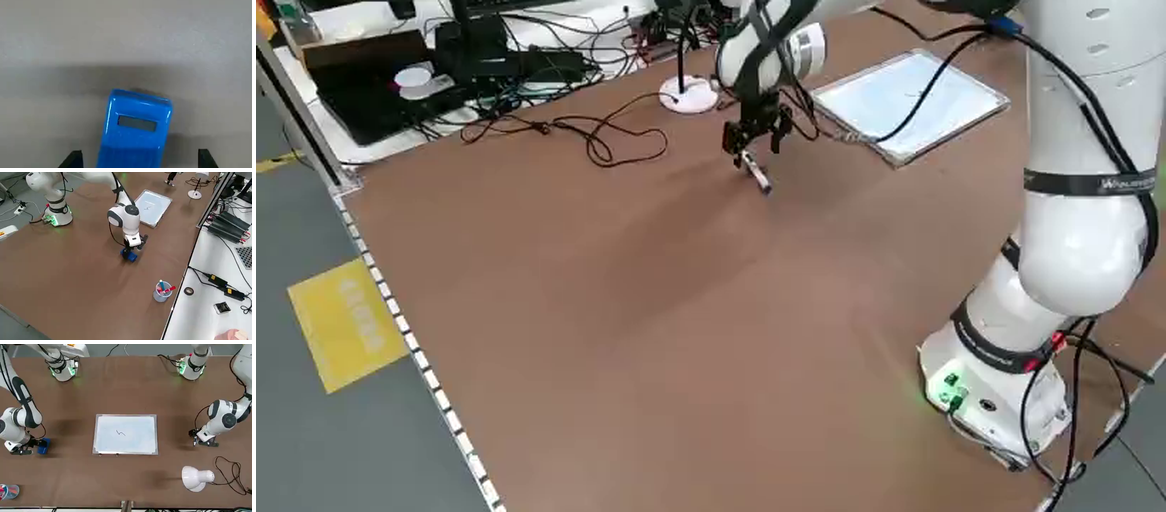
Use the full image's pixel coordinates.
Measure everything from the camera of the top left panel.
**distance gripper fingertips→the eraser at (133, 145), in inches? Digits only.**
0.3

